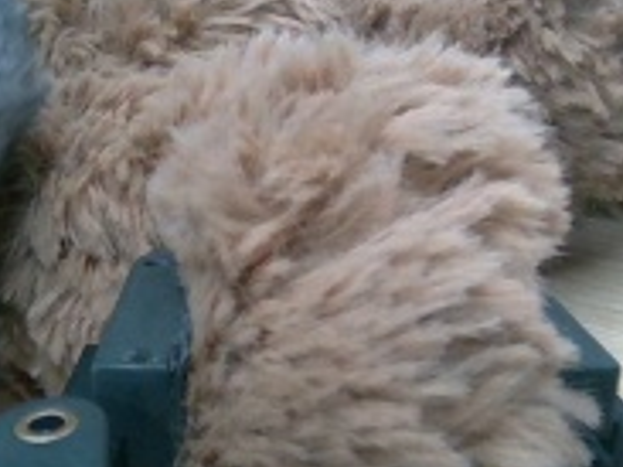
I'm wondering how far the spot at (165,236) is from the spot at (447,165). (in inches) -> Just about 1.3 in.
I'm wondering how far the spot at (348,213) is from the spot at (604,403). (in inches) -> Just about 1.3 in.
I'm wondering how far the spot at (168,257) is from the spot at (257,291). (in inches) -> Just about 0.7 in.
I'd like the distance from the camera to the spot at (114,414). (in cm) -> Somewhere near 7.1 cm.
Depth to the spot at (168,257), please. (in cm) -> The depth is 8.9 cm.
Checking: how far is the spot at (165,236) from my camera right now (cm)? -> Roughly 8.2 cm.
